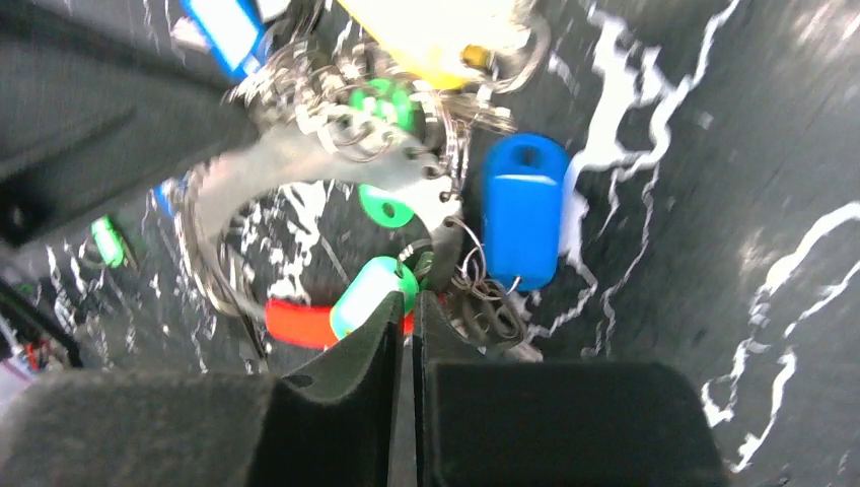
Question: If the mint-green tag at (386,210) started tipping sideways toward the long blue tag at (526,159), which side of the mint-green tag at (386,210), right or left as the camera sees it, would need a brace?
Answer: right

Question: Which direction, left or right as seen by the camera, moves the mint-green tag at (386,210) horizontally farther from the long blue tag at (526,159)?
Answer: left

